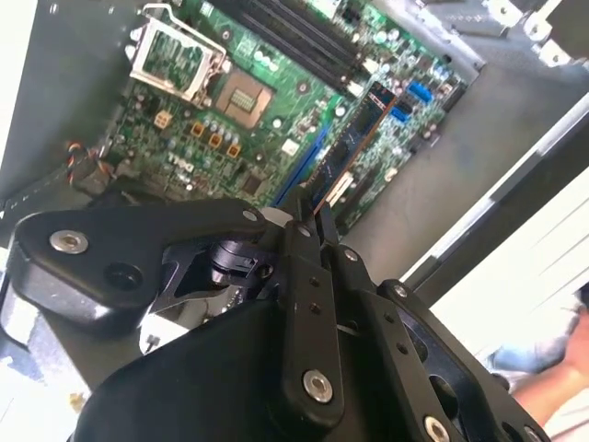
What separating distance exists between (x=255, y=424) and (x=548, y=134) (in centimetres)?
19.6

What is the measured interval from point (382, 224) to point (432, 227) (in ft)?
0.23

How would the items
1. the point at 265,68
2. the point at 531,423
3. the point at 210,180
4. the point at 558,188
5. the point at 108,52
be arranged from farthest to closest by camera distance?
the point at 210,180 → the point at 265,68 → the point at 108,52 → the point at 558,188 → the point at 531,423

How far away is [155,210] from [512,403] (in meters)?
0.10

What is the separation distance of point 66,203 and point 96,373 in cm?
26.2

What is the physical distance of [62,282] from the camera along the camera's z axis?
63 millimetres

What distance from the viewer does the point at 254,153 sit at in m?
0.35

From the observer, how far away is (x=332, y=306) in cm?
8.6

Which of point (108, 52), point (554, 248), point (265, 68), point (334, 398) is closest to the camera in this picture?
point (334, 398)

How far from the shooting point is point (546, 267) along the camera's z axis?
17.09 inches

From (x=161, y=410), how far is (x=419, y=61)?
0.32m

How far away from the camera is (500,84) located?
28.0cm

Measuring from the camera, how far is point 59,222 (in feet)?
0.24

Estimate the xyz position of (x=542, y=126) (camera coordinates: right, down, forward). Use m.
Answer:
(0.152, -0.057, 0.220)

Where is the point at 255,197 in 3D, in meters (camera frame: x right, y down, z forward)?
(-0.039, -0.023, 0.370)

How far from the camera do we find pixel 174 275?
3.63 inches

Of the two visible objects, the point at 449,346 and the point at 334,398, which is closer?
the point at 334,398

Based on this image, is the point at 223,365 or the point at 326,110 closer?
the point at 223,365

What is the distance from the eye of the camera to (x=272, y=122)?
331mm

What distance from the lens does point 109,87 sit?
0.29 m

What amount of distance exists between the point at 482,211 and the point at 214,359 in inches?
7.16

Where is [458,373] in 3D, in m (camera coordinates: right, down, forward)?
(0.041, 0.038, 0.091)

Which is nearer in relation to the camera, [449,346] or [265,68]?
[449,346]
